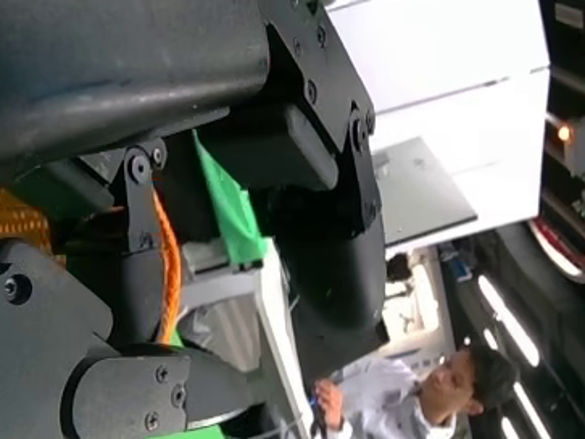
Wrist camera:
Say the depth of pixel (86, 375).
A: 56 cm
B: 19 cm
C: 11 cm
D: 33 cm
C: 11 cm
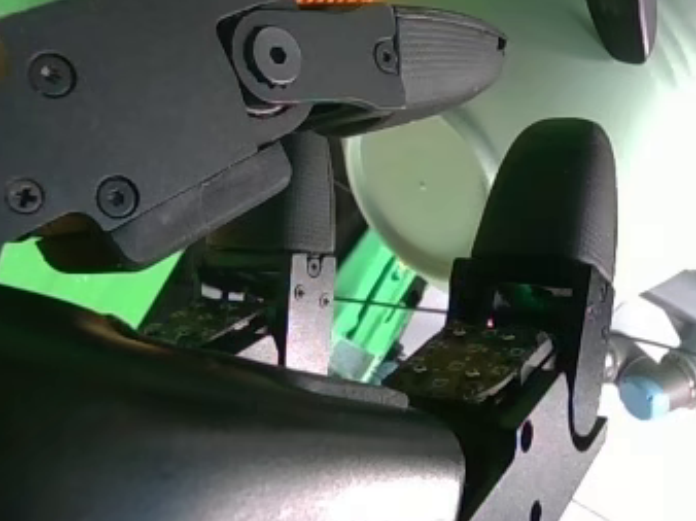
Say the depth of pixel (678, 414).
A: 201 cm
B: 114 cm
A: 201 cm
